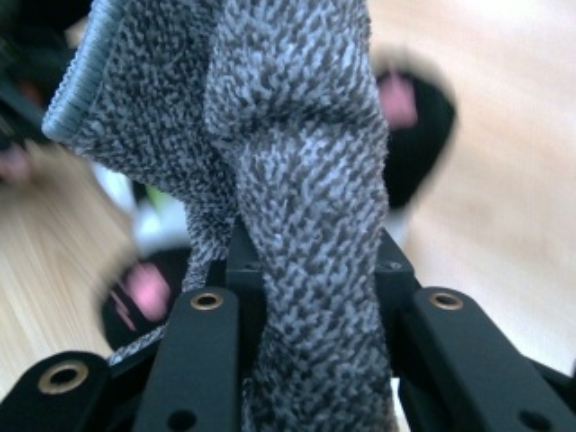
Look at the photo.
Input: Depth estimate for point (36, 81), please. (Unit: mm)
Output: 266 mm
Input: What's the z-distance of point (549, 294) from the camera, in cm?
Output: 21.6 cm
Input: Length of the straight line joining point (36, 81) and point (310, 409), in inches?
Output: 11.7 in
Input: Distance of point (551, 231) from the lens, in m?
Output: 0.233 m
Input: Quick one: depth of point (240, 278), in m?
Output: 0.078 m
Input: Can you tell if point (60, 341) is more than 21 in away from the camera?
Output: no
